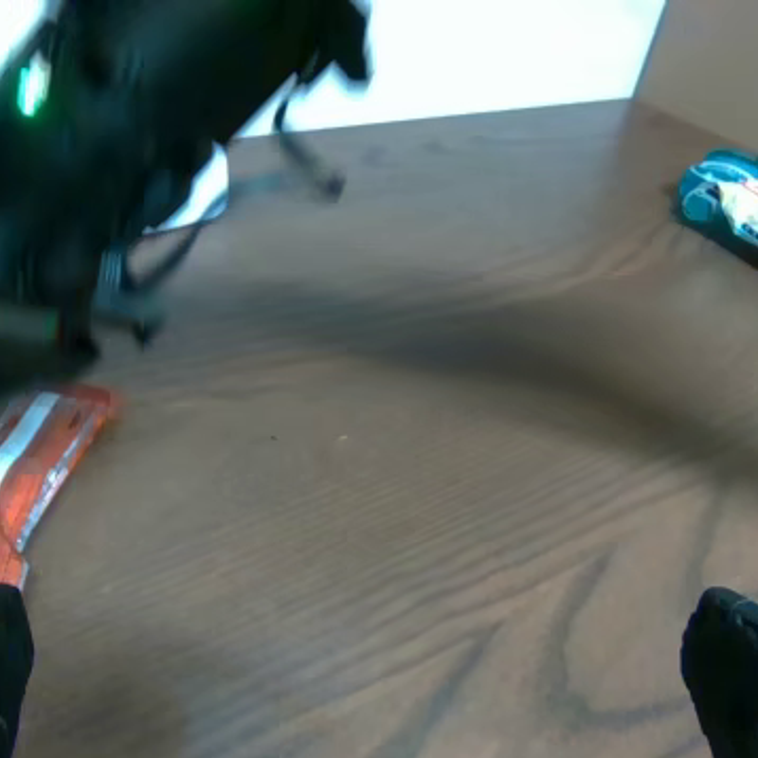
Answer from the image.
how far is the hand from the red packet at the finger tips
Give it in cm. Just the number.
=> 30.1
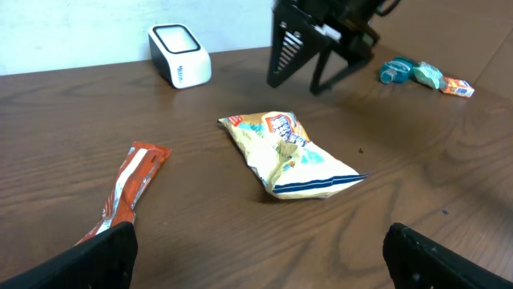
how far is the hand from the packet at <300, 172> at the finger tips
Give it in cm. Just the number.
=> 21.2
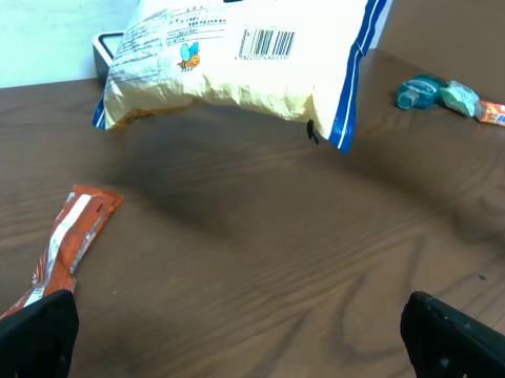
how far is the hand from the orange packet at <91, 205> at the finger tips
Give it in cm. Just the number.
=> 30.2
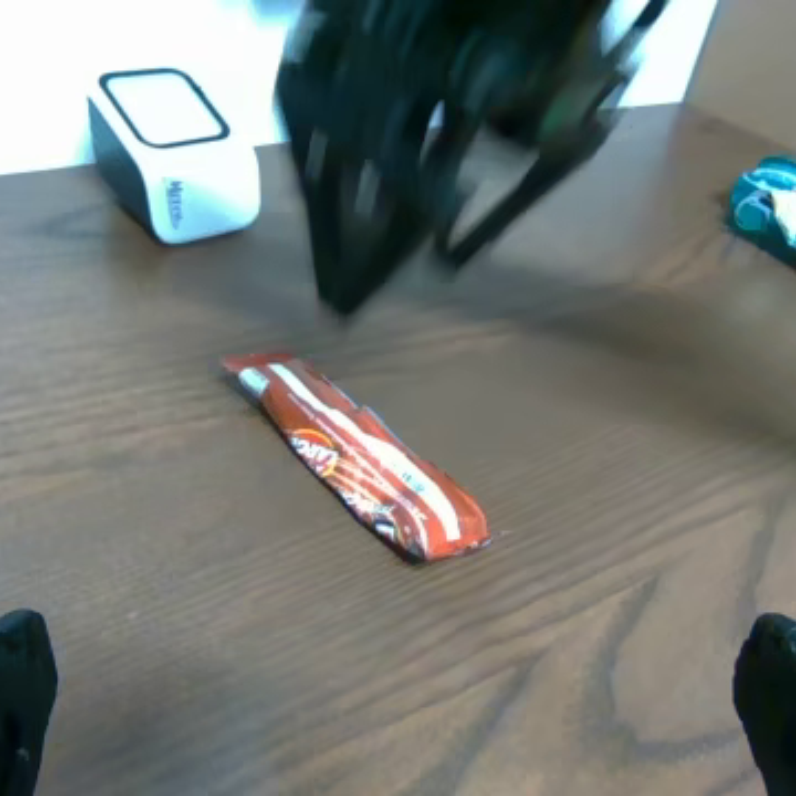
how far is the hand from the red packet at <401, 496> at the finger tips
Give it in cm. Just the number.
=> 23.2
